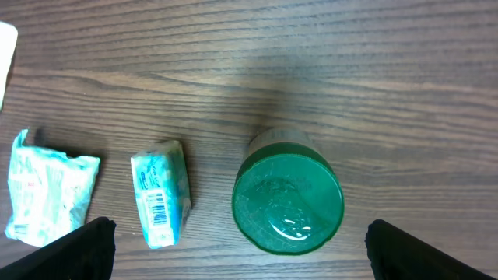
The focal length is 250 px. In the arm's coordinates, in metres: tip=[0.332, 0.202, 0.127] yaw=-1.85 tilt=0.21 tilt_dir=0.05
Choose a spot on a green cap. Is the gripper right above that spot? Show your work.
Green cap: pixel (288, 198)
Spot straight below the gripper: (252, 182)
Error right in the picture ≈ 0.020 m
Error up in the picture ≈ -0.007 m
Picture right, in the arm's axes = (cos(yaw), sin(yaw)) = (cos(-1.85), sin(-1.85)) = (-0.276, -0.961)
Picture up, in the arm's axes = (-sin(yaw), cos(yaw)) = (0.961, -0.276)
Move = error right * picture right + error up * picture up = 0.020 * (-0.276, -0.961) + (-0.007) * (0.961, -0.276) = (-0.012, -0.017) m
Target = tip + move = (0.332, 0.202) + (-0.012, -0.017) = (0.320, 0.185) m
Distance to move = sqrt((-0.012)^2 + (-0.017)^2) = 0.021 m
Lined up (within 0.02 m)? 0.021 >= 0.02, so no
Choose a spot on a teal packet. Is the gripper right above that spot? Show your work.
Teal packet: pixel (158, 163)
Spot straight below the gripper: (252, 182)
Error right in the picture ≈ -0.071 m
Error up in the picture ≈ -0.005 m (measured in the arm's xy plane; from this camera angle, the point appears above the landing spot)
Picture right, in the arm's axes = (cos(yaw), sin(yaw)) = (cos(-1.85), sin(-1.85)) = (-0.276, -0.961)
Picture up, in the arm's axes = (-sin(yaw), cos(yaw)) = (0.961, -0.276)
Move = error right * picture right + error up * picture up = -0.071 * (-0.276, -0.961) + (-0.005) * (0.961, -0.276) = (0.015, 0.070) m
Target = tip + move = (0.332, 0.202) + (0.015, 0.070) = (0.347, 0.272) m
Distance to move = sqrt(0.015^2 + 0.070^2) = 0.072 m
Lined up (within 0.02 m)? 0.072 >= 0.02, so no
